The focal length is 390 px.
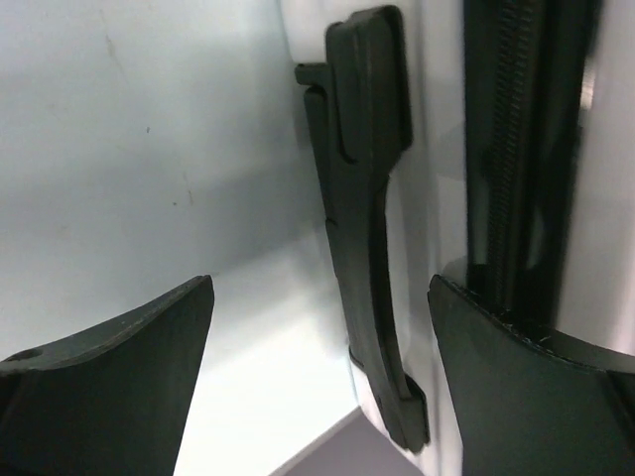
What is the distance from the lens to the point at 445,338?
0.13 meters

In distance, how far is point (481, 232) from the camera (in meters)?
0.12

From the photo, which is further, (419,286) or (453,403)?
(419,286)

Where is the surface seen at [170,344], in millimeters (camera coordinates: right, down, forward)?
(-41, 31, 108)

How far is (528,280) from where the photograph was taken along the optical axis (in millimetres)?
114

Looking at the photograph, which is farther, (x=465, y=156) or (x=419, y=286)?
(x=419, y=286)

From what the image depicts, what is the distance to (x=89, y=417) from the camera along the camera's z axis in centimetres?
7.2

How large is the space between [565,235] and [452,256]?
1.47 inches

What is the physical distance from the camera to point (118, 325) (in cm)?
9.6

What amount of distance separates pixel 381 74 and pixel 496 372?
0.09 metres

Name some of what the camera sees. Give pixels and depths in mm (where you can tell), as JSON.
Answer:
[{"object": "black handle", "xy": [367, 198], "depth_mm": 134}, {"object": "white shell", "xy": [437, 99]}, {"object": "zipper", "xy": [516, 149], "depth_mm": 101}]

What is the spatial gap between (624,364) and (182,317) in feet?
0.35

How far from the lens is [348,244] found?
0.504ft

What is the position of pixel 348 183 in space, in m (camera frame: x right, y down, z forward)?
(0.011, -0.018, 0.140)

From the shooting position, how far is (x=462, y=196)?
0.397 ft

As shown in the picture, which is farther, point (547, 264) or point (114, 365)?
point (547, 264)

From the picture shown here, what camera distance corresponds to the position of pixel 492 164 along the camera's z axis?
10.8cm

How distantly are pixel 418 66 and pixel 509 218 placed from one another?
0.174ft
